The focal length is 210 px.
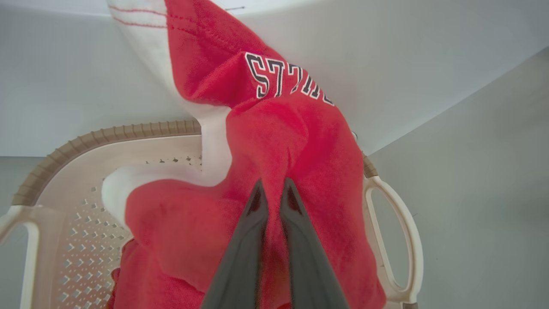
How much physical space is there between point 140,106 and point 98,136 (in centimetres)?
5.6

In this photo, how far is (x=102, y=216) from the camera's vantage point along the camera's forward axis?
200 mm

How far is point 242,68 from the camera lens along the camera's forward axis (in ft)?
0.397

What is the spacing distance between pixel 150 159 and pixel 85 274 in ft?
0.416

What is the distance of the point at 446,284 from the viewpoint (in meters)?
0.342

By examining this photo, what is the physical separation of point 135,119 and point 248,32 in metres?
0.115

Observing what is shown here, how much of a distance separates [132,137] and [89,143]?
0.119 feet

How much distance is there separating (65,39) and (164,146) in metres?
0.104

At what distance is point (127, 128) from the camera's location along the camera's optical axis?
0.170 m

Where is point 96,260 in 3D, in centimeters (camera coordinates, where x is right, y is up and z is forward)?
(-17.4, -11.0, 19.8)

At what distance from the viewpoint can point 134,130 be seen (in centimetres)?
17.3

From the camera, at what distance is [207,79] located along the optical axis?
12.2 cm

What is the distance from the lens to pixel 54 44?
107 mm

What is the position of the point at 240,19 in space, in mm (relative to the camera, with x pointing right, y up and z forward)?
(-17, 67, 108)

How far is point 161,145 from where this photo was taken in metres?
0.191

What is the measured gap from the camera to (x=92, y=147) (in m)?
0.181

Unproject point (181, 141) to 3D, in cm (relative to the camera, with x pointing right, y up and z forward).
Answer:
(-8.5, 0.7, 19.2)
